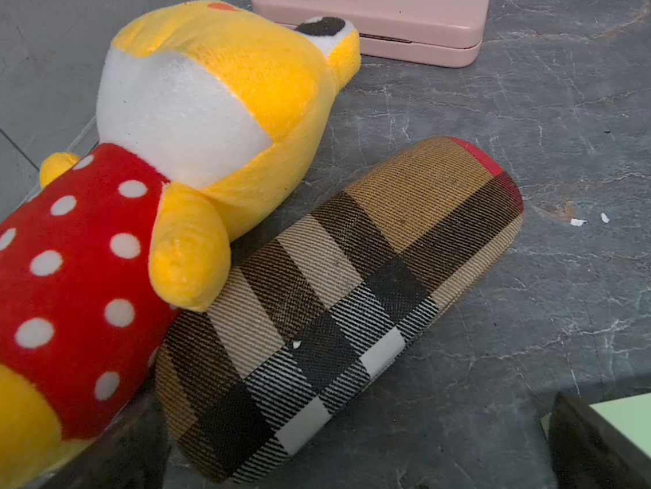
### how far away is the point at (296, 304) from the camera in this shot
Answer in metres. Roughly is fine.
The distance from the camera to the point at (296, 304) is 0.13 m.

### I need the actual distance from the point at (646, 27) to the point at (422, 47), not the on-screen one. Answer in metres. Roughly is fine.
As the crow flies, the point at (646, 27) to the point at (422, 47) is 0.17 m.

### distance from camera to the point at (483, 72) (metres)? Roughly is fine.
From where the picture was taken, the point at (483, 72) is about 0.24 m away.

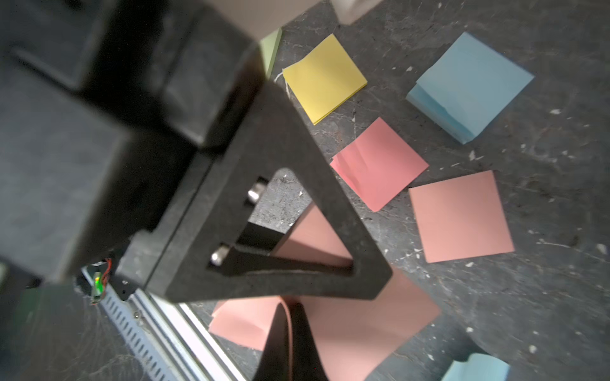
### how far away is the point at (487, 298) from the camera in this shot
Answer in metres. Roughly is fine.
The distance from the camera to the point at (487, 298) is 0.22 m.

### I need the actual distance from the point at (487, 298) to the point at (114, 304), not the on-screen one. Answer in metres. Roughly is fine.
As the crow flies, the point at (487, 298) to the point at (114, 304) is 0.53 m.

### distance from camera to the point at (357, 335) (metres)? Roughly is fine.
From where the picture was taken, the point at (357, 335) is about 0.10 m away.

